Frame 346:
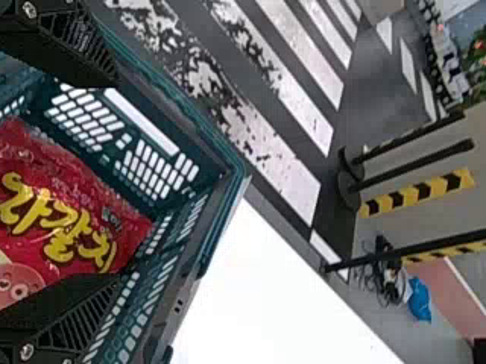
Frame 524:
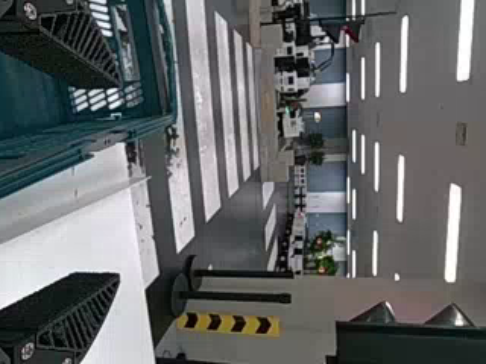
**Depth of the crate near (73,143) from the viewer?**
26.9 centimetres.

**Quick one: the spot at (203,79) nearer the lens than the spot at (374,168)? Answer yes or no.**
Yes.

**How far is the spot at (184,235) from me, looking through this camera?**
275.5 centimetres.

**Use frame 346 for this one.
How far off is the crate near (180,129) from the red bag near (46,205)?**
13.3 centimetres.

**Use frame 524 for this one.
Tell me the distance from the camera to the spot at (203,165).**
327.8 centimetres.

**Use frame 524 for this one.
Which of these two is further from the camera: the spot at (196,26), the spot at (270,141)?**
The spot at (270,141).

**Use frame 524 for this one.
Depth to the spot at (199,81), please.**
319.3 centimetres.

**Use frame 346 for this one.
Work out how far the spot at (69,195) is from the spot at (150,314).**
13.7 centimetres.

